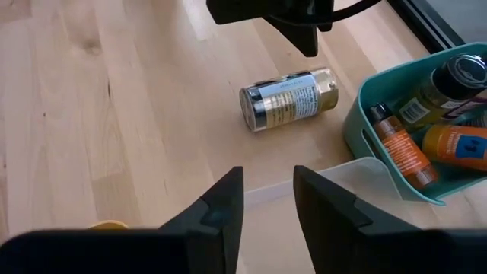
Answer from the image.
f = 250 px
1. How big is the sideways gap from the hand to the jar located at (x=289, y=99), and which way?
Right 0.044m
